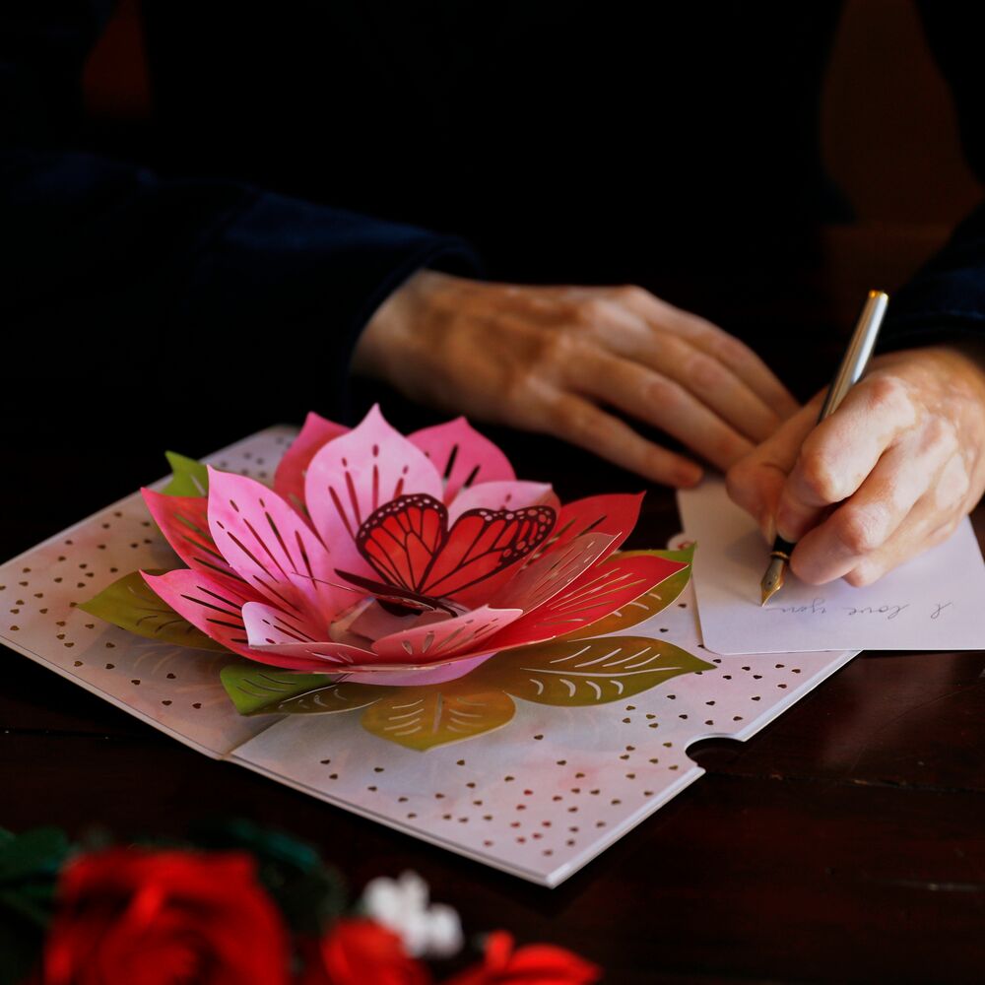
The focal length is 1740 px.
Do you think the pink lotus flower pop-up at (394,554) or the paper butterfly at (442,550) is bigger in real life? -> the pink lotus flower pop-up
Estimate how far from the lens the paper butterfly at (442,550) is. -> 56.9 cm
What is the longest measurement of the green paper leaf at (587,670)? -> 7.6 cm
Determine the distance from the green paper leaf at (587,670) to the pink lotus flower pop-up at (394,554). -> 7.3 cm
